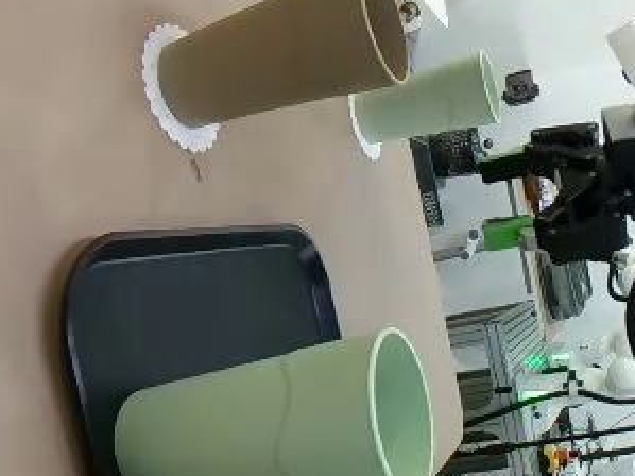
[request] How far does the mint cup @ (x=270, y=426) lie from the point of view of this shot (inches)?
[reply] 13.8 inches
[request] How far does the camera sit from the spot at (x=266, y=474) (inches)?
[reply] 14.0 inches
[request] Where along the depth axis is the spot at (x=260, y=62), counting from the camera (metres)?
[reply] 0.487 metres
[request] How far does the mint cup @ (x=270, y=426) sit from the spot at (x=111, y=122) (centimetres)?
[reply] 22.0 centimetres
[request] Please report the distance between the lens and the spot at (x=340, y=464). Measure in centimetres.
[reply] 33.5 centimetres
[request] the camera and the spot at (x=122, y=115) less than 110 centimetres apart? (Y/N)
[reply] Y
